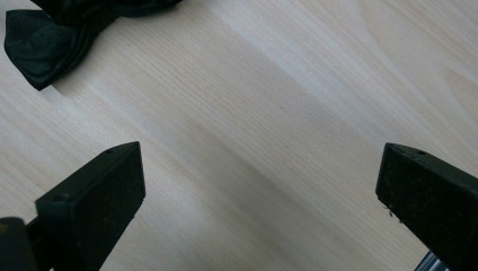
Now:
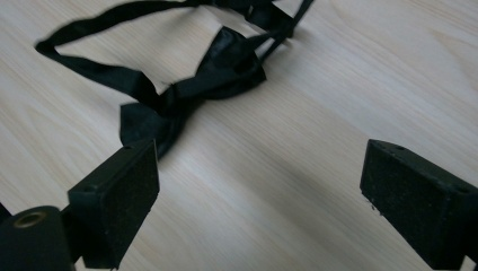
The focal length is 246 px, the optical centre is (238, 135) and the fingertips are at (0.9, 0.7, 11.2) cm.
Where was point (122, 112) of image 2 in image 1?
[8, 18]
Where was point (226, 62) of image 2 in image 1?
out of view
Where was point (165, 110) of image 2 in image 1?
[61, 15]
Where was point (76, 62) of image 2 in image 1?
out of view
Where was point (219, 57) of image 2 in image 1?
out of view
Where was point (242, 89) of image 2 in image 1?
[158, 7]
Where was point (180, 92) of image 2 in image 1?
out of view
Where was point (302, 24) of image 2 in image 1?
out of view
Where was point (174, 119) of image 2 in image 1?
[76, 30]
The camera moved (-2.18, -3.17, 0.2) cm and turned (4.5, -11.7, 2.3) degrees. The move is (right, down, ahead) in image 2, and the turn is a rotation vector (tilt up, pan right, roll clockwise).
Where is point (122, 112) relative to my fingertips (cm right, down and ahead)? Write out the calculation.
In image 1: (8, 18)
Lens distortion: small
Without the rotation = (8, 18) rotated by (-4.5, 11.7, -2.3) degrees = (90, 62)
Disparity in y = 62 - 112 = -50 px
Pixels from centre = 62 - 135 = -73 px
Depth = (focal length * move down - pixels from centre * move ahead) / disparity = (246 * (-3.17) - (-73) * 0.2) / (-50) = (-779.82 - (-14.6)) / (-50) = -765.22 / (-50) = 15.3 cm
Right of the camera = (x - centre x) * depth / focal length = (122 - 238) * 15.3 / 246 = -7.2 cm
Down from the camera = (y - centre y) * depth / focal length = (112 - 135) * 15.3 / 246 = -1.4 cm
From the fingertips = (right, down, depth) - fingertips = (-7.2, -1.4, 15.3) - (0.9, 0.7, 11.2) = (-8.1, -2.1, 4.1) cm
Between the fingers? no
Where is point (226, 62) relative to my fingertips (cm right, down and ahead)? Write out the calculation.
In image 1: out of view, so can't triangulate
Depth: about 14.7 cm
Right of the camera = (x - centre x) * depth / focal length = (226 - 238) * 14.7 / 246 = -0.7 cm
Down from the camera = (y - centre y) * depth / focal length = (62 - 135) * 14.7 / 246 = -4.4 cm
From the fingertips = (right, down, depth) - fingertips = (-0.7, -4.4, 14.7) - (0.9, 0.7, 11.2) = (-1.6, -5.1, 3.5) cm
Between the fingers? no
